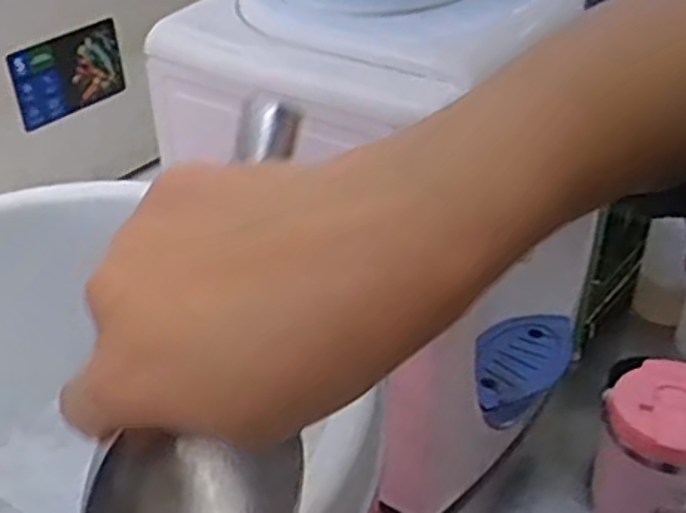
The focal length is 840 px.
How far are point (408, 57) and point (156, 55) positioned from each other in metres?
0.223

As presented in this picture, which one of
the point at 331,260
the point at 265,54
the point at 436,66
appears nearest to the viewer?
the point at 331,260

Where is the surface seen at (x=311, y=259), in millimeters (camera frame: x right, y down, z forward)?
(-7, 1, 196)

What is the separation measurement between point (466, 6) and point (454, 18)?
2.6cm

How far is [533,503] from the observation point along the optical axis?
0.798 meters

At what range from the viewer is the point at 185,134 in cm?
72.4

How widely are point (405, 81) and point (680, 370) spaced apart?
34.0cm

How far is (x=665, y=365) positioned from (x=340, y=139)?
335mm

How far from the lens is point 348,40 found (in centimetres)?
62.1

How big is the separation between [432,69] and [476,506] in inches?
16.52

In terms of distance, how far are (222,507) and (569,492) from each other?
618mm

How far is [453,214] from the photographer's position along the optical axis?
0.205 meters

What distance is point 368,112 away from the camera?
583mm

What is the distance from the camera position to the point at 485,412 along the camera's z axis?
76.7 centimetres

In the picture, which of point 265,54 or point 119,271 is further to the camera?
point 265,54

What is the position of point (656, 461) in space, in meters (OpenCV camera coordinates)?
(0.241, 0.158, 0.658)

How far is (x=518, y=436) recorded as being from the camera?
803 millimetres

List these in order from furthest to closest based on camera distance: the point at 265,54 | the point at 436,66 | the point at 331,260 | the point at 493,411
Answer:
the point at 493,411
the point at 265,54
the point at 436,66
the point at 331,260

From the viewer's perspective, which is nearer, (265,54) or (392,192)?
(392,192)

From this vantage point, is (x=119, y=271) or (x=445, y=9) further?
(x=445, y=9)

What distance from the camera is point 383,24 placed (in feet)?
2.075

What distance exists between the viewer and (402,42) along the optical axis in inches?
24.24

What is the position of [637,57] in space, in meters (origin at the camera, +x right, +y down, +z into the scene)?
(0.095, -0.064, 0.277)
